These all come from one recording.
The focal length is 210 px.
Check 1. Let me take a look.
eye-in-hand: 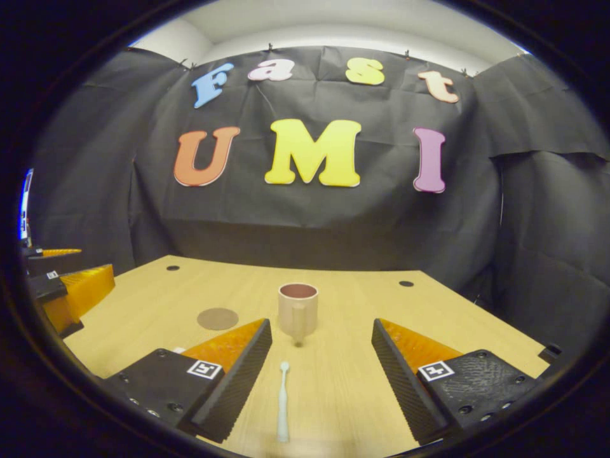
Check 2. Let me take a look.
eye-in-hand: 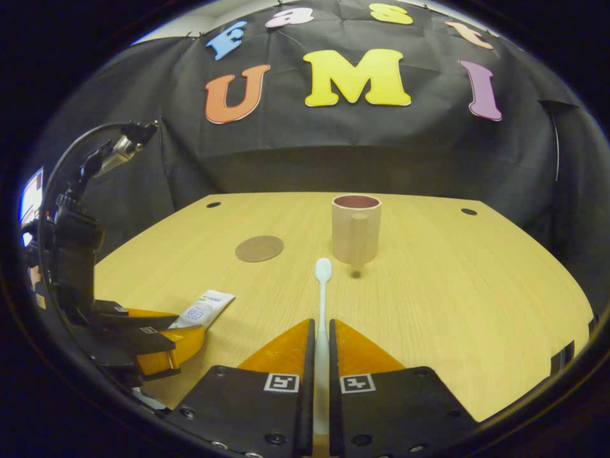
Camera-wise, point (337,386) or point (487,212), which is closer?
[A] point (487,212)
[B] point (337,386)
B
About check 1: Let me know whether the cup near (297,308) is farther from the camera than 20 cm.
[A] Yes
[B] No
A
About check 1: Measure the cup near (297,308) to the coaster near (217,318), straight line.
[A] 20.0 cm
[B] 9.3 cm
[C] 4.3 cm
A
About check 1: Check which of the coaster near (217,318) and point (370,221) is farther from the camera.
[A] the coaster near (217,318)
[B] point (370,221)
B
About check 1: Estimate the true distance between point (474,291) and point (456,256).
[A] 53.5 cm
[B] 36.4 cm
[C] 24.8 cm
C
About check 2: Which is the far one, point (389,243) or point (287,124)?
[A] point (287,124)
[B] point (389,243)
A
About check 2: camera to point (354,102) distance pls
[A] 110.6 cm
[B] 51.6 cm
B
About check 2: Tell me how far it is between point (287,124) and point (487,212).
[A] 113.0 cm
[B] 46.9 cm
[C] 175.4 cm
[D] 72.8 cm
D
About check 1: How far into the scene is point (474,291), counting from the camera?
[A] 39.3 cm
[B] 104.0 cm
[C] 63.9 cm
C
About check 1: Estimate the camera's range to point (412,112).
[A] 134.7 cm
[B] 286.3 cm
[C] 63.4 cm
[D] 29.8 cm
C
